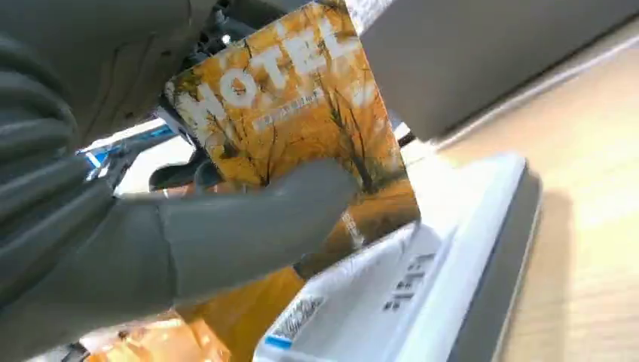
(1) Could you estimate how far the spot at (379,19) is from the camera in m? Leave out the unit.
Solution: 0.283
